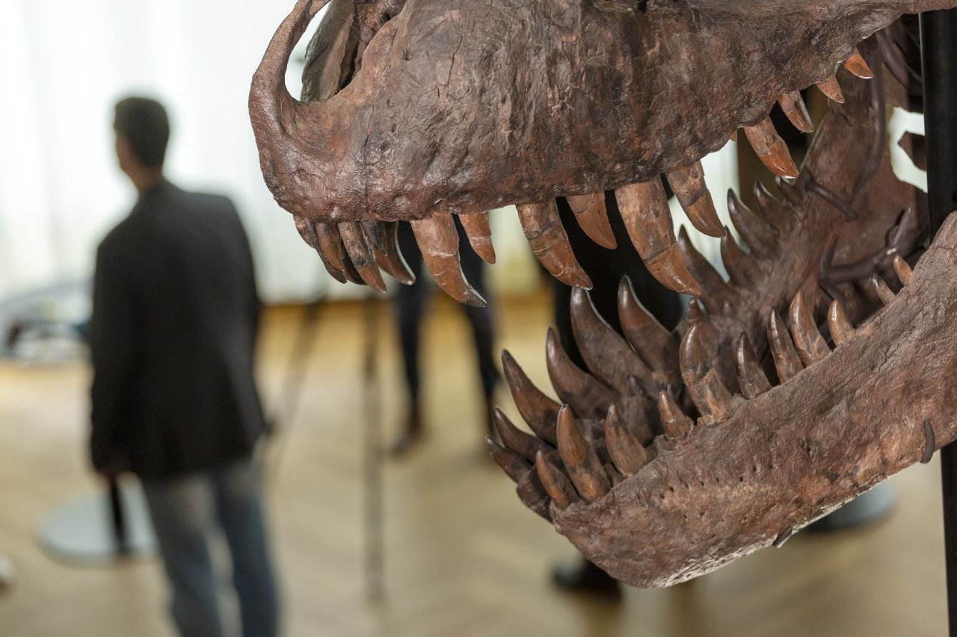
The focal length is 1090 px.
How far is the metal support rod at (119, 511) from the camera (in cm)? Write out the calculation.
Endpoints: (112, 476), (123, 556)
True span ~ 30.5 cm
Span in the image = sqrt((123 - 112)**2 + (556 - 476)**2) = 81 px
Distance = focal length * true span / span in the image = 1090 * 30.5 / 81 = 410.4 cm
